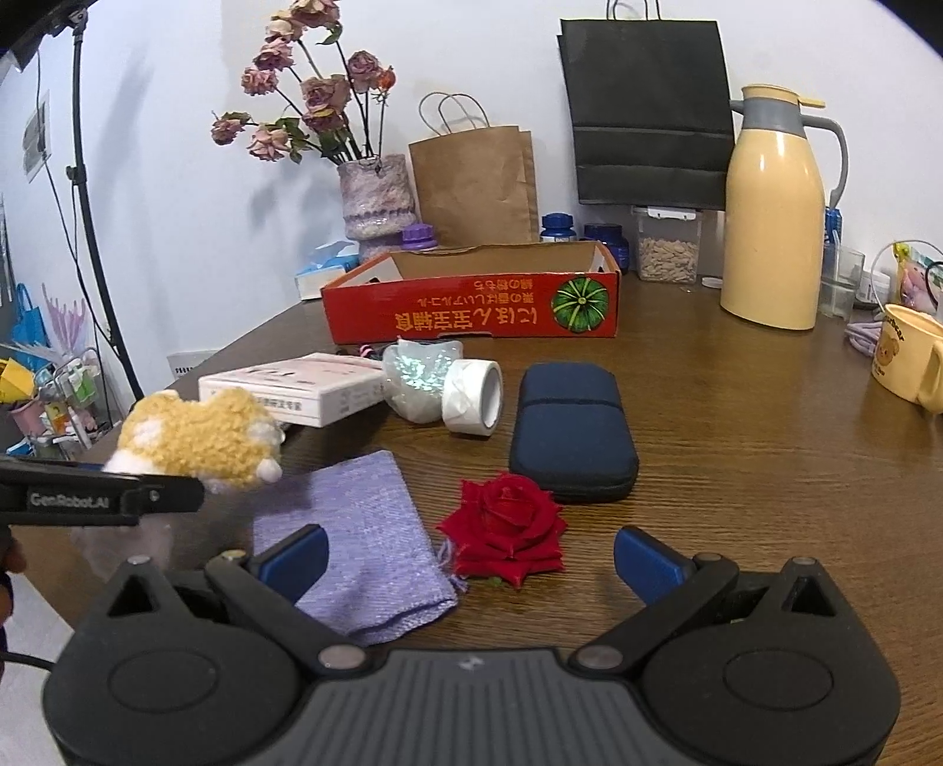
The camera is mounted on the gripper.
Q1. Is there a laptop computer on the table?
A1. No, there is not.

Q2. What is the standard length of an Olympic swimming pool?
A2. 50 metres.

Q3. How distant is the tape roll seen at 474,396 from the navy case seen at 571,430?
A3. 6.5 cm

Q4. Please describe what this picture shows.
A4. A black gripper faces a dark wooden table holding assorted items, including a red rose, a purple cloth item, a dark blue case and an open red box, with paper bags, a vase of flowers and a yellow jug in the background.

